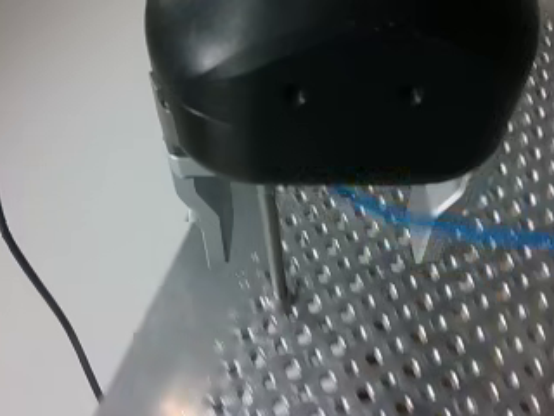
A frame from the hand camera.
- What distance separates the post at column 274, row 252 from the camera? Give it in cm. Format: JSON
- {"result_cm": 26.5}
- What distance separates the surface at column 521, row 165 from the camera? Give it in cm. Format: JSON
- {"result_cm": 35.3}
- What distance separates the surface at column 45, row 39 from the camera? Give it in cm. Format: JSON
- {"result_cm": 49.3}
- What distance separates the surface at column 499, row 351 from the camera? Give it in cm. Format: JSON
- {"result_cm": 28.1}
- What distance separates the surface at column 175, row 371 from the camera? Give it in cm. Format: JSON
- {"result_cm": 28.7}
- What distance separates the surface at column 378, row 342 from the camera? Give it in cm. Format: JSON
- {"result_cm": 28.8}
